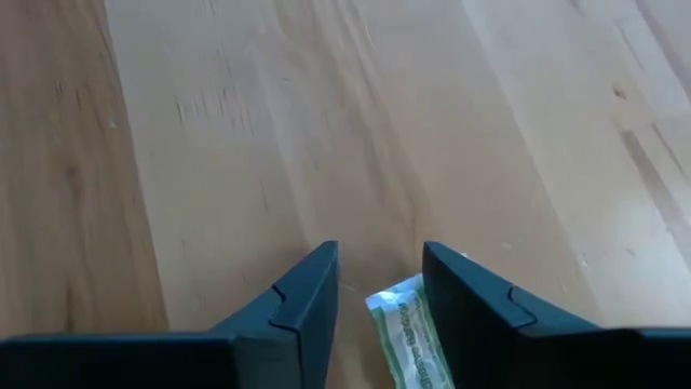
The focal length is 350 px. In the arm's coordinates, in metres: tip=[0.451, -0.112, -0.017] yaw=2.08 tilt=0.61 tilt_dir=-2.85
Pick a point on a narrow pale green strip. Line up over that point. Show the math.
Narrow pale green strip: pixel (405, 331)
Spot straight below the gripper: (387, 253)
Error right in the picture ≈ 0.003 m
Error up in the picture ≈ -0.022 m
Picture right, in the arm's axes = (cos(yaw), sin(yaw)) = (cos(2.08), sin(2.08)) = (-0.487, 0.873)
Picture up, in the arm's axes = (-sin(yaw), cos(yaw)) = (-0.873, -0.487)
Move = error right × picture right + error up × picture up = 0.003 × (-0.487, 0.873) + (-0.022) × (-0.873, -0.487) = (0.018, 0.013) m
New position = tip + move = (0.451, -0.112) + (0.018, 0.013) = (0.469, -0.099) m
Distance to move = √(0.018² + 0.013²) = 0.022 m
Lined up already (within 0.02 m)? 0.022 ≥ 0.02, so no
